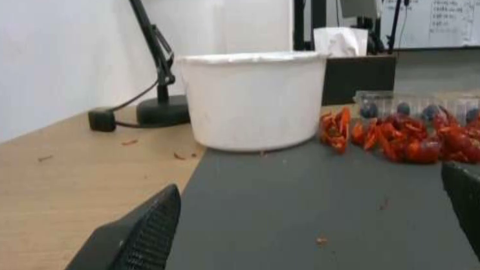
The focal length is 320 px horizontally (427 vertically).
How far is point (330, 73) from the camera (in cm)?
68.6
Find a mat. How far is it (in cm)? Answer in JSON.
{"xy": [308, 211], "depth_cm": 26.6}
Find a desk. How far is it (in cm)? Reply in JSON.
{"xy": [50, 178], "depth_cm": 36.5}
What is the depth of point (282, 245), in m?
0.224
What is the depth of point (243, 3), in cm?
70.9
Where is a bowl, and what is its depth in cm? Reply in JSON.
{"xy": [253, 101], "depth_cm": 38.1}
